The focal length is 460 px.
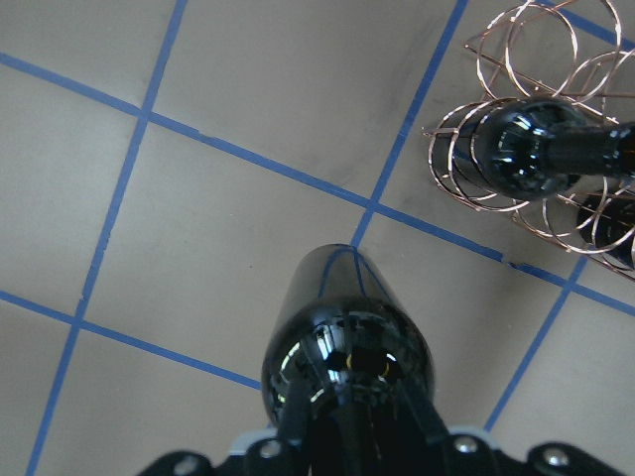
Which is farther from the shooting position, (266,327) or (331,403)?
(266,327)

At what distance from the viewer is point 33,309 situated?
49.4 centimetres

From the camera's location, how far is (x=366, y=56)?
1.451 ft

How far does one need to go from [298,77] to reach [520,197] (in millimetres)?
241

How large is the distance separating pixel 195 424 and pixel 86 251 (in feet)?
0.763

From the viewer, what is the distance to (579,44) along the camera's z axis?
44.3 cm

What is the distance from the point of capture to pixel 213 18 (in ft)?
1.414

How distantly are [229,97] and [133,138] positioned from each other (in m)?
0.105

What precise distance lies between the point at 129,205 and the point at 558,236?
1.469 feet

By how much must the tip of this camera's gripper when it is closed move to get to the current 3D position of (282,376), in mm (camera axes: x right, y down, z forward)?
(-28, -2, 28)

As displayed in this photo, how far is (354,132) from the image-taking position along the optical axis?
0.459 meters

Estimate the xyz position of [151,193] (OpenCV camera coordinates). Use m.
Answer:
(-0.176, -0.042, 0.468)

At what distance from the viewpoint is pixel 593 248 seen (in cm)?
48.3

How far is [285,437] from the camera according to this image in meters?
0.115

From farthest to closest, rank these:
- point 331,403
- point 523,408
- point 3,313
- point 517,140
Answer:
point 523,408, point 3,313, point 517,140, point 331,403

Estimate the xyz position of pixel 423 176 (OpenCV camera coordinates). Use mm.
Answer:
(102, -61, 471)

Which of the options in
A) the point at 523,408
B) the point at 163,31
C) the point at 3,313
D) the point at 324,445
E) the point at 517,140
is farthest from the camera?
the point at 523,408

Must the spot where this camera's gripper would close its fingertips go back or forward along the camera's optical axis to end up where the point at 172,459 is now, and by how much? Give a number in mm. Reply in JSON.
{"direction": "back", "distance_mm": 53}

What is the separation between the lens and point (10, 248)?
478 mm

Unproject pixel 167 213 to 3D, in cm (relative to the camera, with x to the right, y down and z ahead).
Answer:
(-16.1, -2.2, 47.4)

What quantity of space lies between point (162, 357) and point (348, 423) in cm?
42.4

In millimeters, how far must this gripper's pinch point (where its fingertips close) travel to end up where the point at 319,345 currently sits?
31

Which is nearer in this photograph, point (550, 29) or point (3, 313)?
point (550, 29)

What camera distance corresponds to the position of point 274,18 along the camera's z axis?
43.2cm

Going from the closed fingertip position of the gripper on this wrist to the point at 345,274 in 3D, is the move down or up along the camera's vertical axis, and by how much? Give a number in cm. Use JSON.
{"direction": "up", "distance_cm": 3.9}

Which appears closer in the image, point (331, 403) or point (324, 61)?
point (331, 403)

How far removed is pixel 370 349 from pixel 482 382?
404 mm
